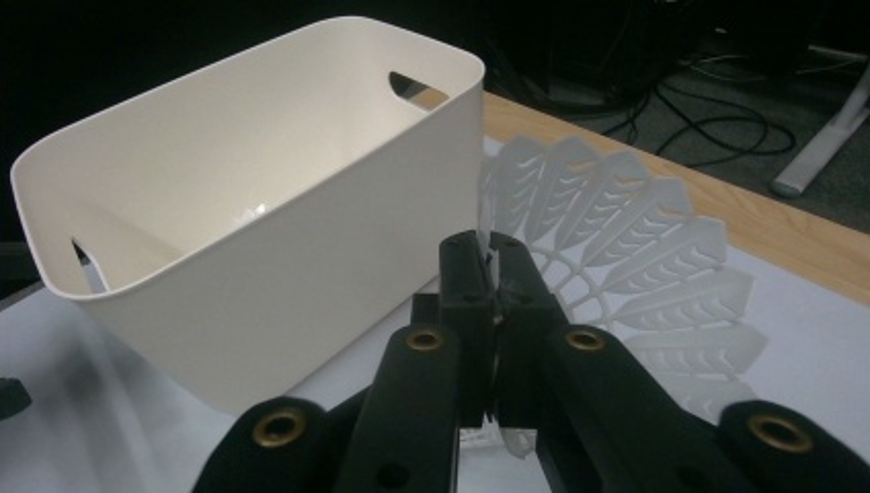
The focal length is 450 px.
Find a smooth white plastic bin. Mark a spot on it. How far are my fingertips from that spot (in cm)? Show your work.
Where the fingertips would meet: pixel (469, 271), depth ≈ 11.2 cm
Smooth white plastic bin: pixel (257, 196), depth ≈ 39.8 cm
Forward = object depth - fingertip depth = 39.8 - 11.2 = 28.6 cm
Right of the fingertips ≈ -16.7 cm
Down from the fingertips ≈ -5.1 cm
Straight-line distance = √(forward² + right² + down²) = √(28.6² + (-16.7)² + (-5.1)²) = 33.5 cm
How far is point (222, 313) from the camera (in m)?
0.220
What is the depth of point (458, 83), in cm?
31.1
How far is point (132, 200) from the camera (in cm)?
32.9
